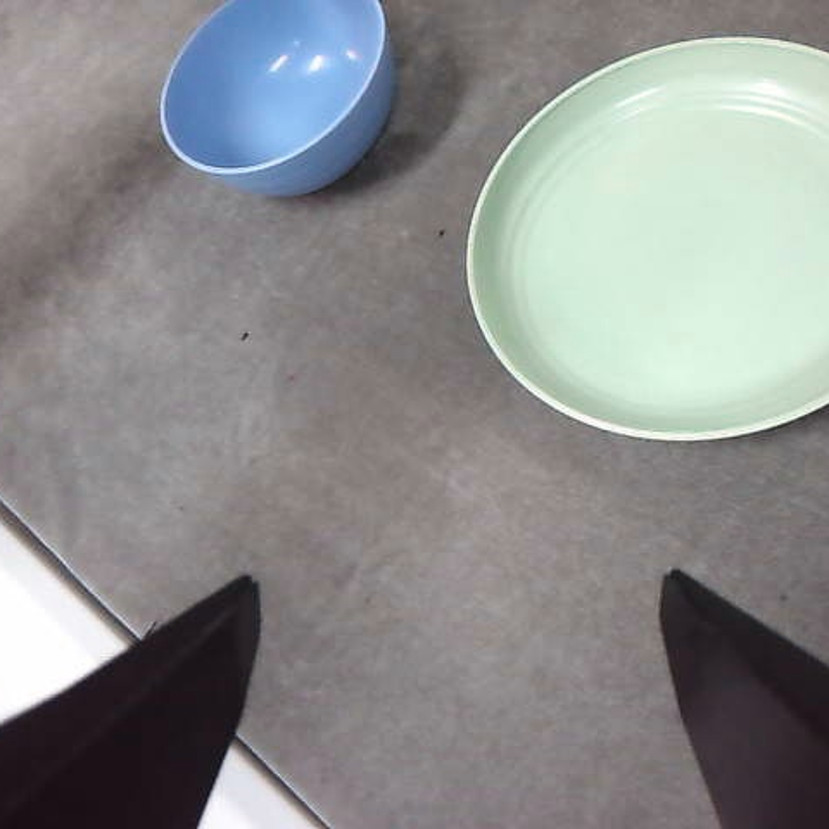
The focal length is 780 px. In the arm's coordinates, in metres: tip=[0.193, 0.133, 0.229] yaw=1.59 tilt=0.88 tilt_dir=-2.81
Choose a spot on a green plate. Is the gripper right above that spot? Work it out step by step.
Green plate: pixel (712, 234)
Spot straight below the gripper: (650, 714)
Offset right in the image ≈ 0.051 m
Offset up in the image ≈ 0.206 m
Image right, in the arm's axes = (cos(yaw), sin(yaw)) = (cos(1.59), sin(1.59)) = (-0.019, 1.000)
Image up, in the arm's axes = (-sin(yaw), cos(yaw)) = (-1.000, -0.019)
Move = offset right · image right + offset up · image up = 0.051 · (-0.019, 1.000) + 0.206 · (-1.000, -0.019) = (-0.207, 0.047) m
New position = tip + move = (0.193, 0.133) + (-0.207, 0.047) = (-0.014, 0.180) m
Length of the move = √((-0.207)² + 0.047²) = 0.212 m
Lined up (within 0.02 m)? 0.212 ≥ 0.02, so no
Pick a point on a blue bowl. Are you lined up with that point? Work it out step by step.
Blue bowl: pixel (278, 87)
Spot straight below the gripper: (650, 714)
Offset right in the image ≈ -0.184 m
Offset up in the image ≈ 0.364 m
Image right, in the arm's axes = (cos(yaw), sin(yaw)) = (cos(1.59), sin(1.59)) = (-0.019, 1.000)
Image up, in the arm's axes = (-sin(yaw), cos(yaw)) = (-1.000, -0.019)
Move = offset right · image right + offset up · image up = -0.184 · (-0.019, 1.000) + 0.364 · (-1.000, -0.019) = (-0.361, -0.191) m
New position = tip + move = (0.193, 0.133) + (-0.361, -0.191) = (-0.168, -0.058) m
Length of the move = √((-0.361)² + (-0.191)²) = 0.408 m
Lined up (within 0.02 m)? 0.408 ≥ 0.02, so no
